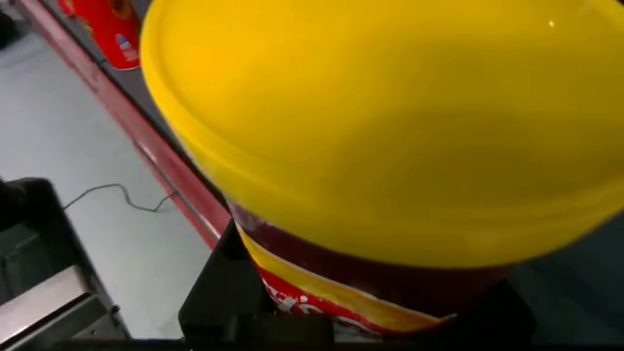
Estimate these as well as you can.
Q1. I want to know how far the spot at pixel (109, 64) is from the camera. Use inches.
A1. 17.5 inches

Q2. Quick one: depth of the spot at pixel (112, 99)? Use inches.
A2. 16.8 inches

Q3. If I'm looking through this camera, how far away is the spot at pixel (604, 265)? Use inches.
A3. 8.9 inches

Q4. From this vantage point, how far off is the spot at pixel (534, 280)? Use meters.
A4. 0.222 meters

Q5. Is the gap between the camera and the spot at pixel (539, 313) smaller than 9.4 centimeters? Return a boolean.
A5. False

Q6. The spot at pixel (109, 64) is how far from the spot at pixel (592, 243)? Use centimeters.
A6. 57.1 centimeters

